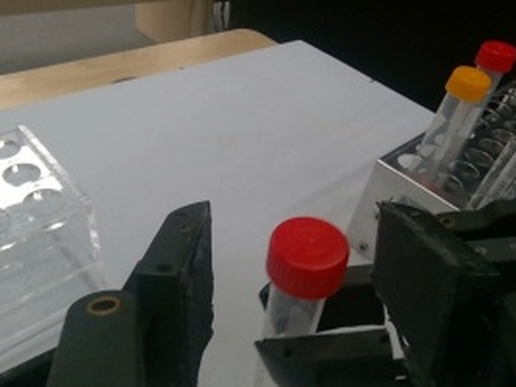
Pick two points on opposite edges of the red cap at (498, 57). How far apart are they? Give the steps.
Physical size ≈ 2.0 cm
Edges: (480, 51), (513, 62)
Size in the image = √((513 - 480)² + (62 - 51)²) = 35 px
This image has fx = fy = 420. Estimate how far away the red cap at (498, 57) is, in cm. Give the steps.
Depth = focal length × physical size / size in the image = 420 × 2.0 / 35 = 24.0 cm
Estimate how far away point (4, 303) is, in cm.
20.5
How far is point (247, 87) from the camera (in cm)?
45.2
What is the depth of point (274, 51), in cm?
53.1
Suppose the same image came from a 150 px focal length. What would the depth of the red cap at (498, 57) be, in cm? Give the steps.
Depth = focal length × physical size / size in the image = 150 × 2.0 / 35 = 8.6 cm
